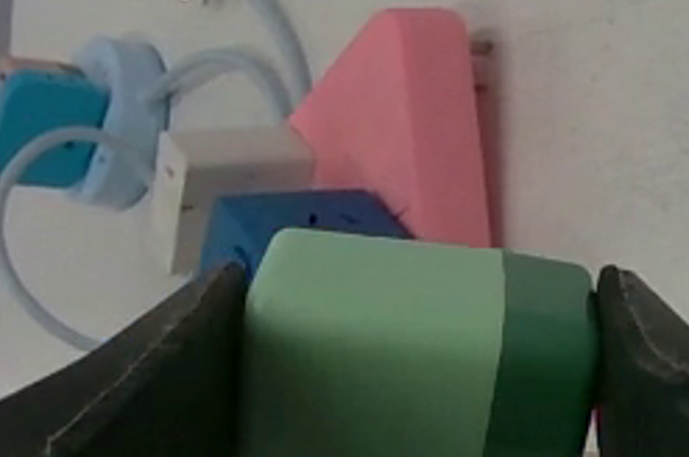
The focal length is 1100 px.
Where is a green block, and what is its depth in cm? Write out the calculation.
Pixel: (375, 438)
Opposite edges: (241, 390), (585, 428)
Size in pixels = sqrt((585 - 241)^2 + (428 - 390)^2) = 346 px
Real size: about 4.3 cm
Distance from the camera = focal length * real size / size in pixels = 1100 * 4.3 / 346 = 13.7 cm
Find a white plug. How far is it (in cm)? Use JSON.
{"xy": [221, 168], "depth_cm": 42.0}
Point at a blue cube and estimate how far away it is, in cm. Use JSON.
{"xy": [330, 210], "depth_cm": 38.5}
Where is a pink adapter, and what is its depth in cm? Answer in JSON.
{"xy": [403, 115], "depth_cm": 39.1}
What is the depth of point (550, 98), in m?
0.400
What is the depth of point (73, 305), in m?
0.703
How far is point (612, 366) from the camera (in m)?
0.133
